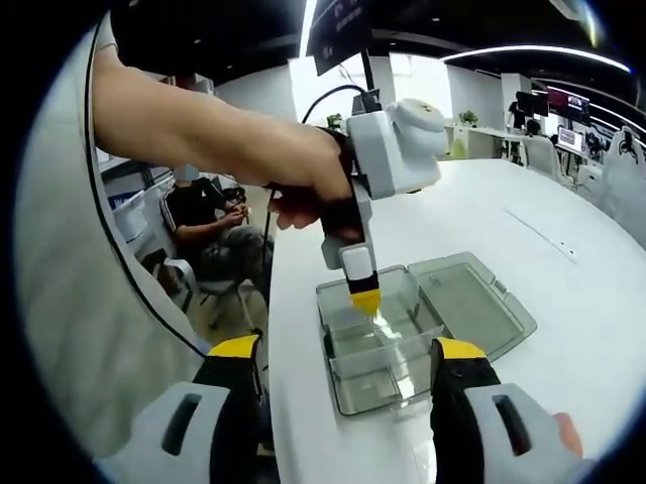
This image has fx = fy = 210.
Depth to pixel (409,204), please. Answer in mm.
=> 519 mm.
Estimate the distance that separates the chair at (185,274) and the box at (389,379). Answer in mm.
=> 982 mm.
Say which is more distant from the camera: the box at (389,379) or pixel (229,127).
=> The box at (389,379).
